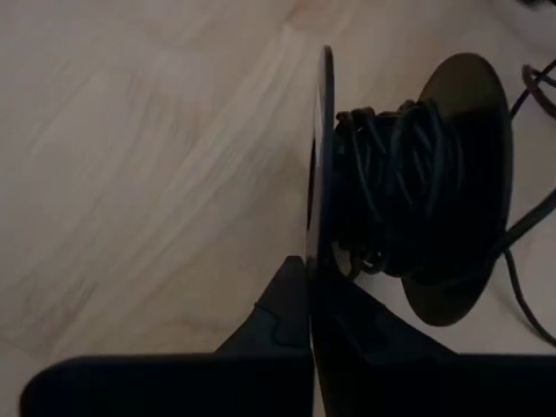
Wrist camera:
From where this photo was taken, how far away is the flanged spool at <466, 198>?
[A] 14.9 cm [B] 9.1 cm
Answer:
B
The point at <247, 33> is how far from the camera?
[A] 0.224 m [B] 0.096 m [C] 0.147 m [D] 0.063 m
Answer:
C
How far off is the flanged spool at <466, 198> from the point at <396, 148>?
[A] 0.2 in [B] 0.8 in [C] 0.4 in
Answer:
B
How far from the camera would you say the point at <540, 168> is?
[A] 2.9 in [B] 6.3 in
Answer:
B
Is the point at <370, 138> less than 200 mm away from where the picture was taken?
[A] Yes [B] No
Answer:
A
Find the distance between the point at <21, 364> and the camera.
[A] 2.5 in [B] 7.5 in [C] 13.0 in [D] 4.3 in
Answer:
D
